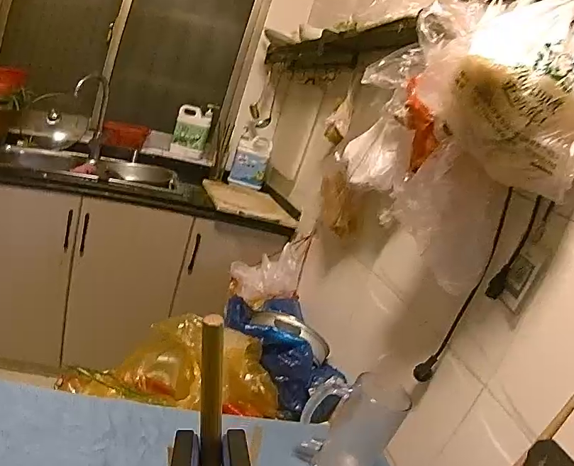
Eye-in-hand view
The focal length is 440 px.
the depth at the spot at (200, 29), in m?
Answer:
Maybe 1.793 metres.
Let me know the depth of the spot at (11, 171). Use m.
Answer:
I'd say 1.176 metres.
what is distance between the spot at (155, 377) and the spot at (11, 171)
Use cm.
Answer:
About 87.2 centimetres, straight-line.
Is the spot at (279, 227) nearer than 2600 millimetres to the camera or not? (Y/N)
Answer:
Y.
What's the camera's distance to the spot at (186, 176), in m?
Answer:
1.739 metres.
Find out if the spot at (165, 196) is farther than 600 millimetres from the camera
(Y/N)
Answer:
Y.
